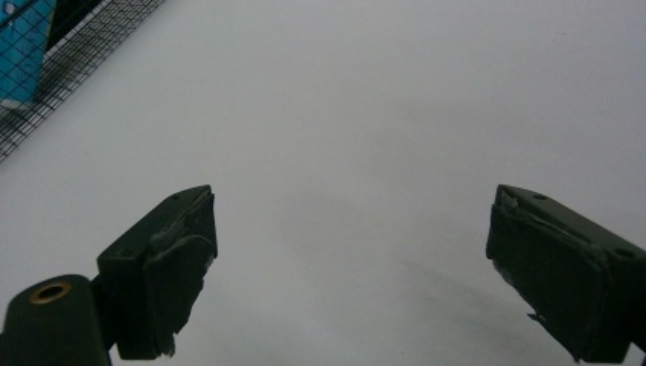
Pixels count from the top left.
**Question:** Compute the depth of the spot at (195, 255) in camera coordinates.
**Answer:** I'd say 0.081 m.

**Question:** how far away is the spot at (278, 77) from the camera in this shot
**Answer:** Estimated at 0.255 m.

**Question:** ok so the spot at (438, 231) and the spot at (124, 205), which one is further away from the camera in this shot
**Answer:** The spot at (124, 205) is deeper.

**Question:** does the camera sit more than 0.4 m from the spot at (448, 64)
Reply YES or NO.
**Answer:** NO

